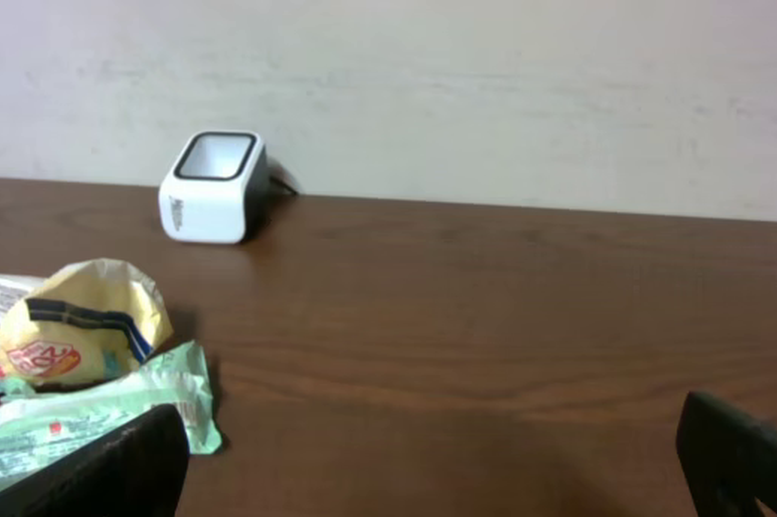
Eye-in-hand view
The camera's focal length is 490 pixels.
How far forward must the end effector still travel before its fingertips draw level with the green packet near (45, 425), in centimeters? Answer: 12.6 cm in the pointing direction.
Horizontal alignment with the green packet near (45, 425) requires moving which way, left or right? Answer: Left, judging by the image.
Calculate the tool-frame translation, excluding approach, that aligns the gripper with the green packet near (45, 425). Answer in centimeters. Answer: Shift 20.2 cm left and 11.3 cm down.
